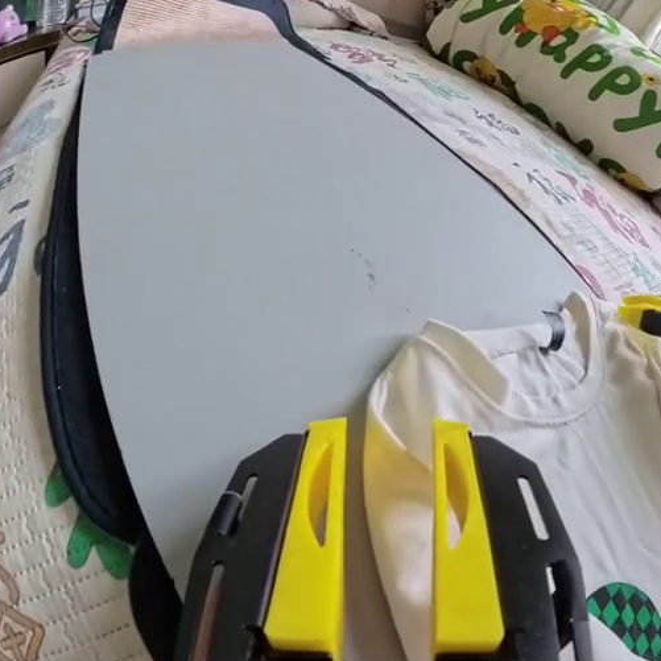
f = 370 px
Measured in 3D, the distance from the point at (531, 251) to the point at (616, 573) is 343 mm.
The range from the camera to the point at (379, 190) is 378 mm.
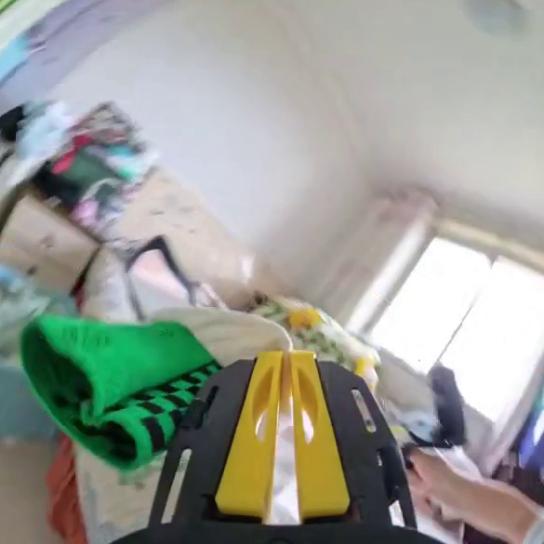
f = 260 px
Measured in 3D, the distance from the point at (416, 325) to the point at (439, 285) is 532 mm.
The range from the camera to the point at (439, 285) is 2448 mm.
